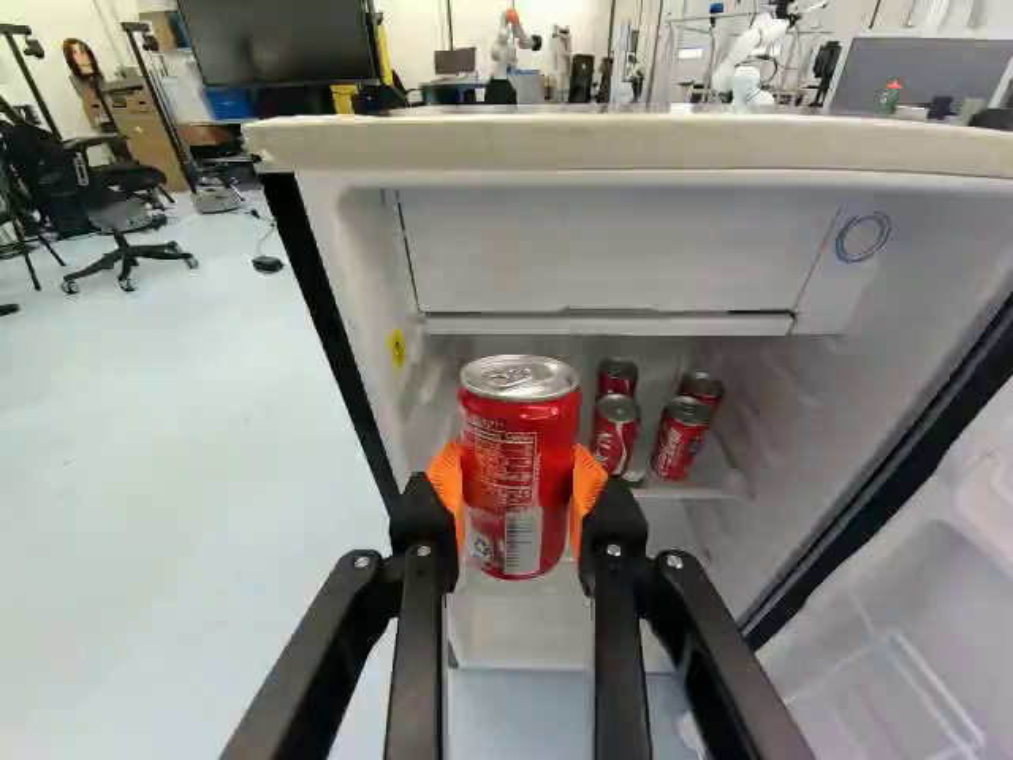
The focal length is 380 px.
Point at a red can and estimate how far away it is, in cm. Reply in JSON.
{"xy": [618, 412], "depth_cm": 46.4}
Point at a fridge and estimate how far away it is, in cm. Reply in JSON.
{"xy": [817, 262], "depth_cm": 30.3}
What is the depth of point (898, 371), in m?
0.290
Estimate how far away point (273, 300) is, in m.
1.955
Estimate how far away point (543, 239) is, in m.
0.291
